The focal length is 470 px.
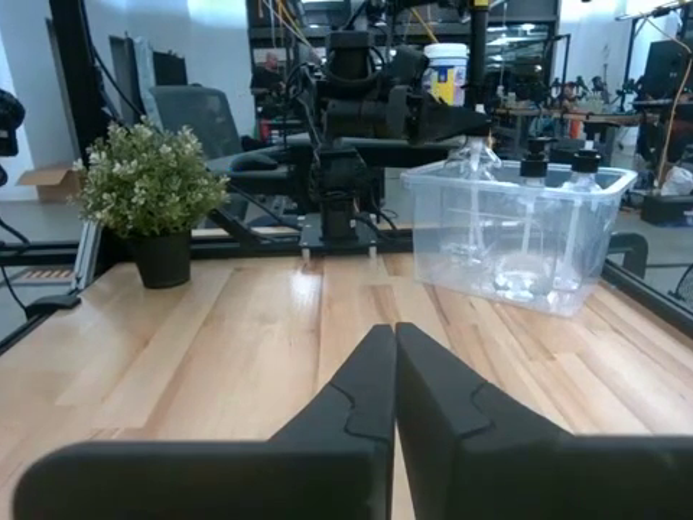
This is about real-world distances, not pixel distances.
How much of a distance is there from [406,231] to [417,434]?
2.414 feet

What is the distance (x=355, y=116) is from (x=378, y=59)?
79 millimetres

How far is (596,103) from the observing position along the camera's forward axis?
4.649m

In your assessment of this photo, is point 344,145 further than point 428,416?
Yes

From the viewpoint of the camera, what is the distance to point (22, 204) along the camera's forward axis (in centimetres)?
483.1

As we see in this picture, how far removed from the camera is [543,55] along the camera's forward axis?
4.748m

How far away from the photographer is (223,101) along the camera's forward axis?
201.8cm

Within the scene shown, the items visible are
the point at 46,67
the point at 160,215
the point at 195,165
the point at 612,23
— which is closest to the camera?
the point at 160,215

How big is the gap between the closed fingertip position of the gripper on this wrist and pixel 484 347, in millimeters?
397

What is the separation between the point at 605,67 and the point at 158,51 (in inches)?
192.07

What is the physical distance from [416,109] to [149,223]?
0.350 metres

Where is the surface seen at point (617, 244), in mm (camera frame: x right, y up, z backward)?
(393, 22, -670)

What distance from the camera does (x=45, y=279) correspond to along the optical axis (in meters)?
0.701

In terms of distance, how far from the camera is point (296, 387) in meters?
0.421

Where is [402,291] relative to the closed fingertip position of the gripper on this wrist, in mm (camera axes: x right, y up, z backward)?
(62, -22, -514)

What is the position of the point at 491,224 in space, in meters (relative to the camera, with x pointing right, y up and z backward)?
(0.175, 0.042, -0.561)

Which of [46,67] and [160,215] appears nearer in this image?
[160,215]

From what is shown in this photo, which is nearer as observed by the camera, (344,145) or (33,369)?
(33,369)

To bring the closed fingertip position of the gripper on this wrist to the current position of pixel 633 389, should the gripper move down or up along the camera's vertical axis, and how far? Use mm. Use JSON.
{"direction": "down", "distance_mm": 94}

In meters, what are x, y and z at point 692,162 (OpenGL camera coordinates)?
(3.024, 0.851, -4.021)

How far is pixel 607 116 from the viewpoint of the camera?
4454mm

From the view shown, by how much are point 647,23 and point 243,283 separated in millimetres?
5169

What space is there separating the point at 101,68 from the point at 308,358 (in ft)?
1.754

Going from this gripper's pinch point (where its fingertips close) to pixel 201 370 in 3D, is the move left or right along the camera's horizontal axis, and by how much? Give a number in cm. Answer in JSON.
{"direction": "left", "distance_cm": 15.2}

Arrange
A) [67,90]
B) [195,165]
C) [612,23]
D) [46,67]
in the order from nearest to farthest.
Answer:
1. [195,165]
2. [67,90]
3. [612,23]
4. [46,67]

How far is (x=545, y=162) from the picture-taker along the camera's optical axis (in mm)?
545

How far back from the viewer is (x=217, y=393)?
0.415m
